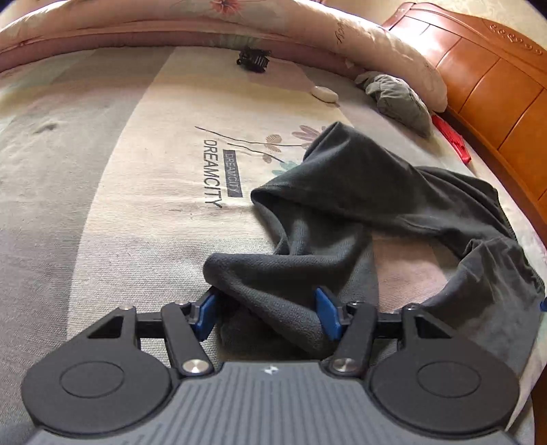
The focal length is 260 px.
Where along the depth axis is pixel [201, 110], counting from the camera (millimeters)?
308

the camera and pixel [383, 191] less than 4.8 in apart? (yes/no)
no

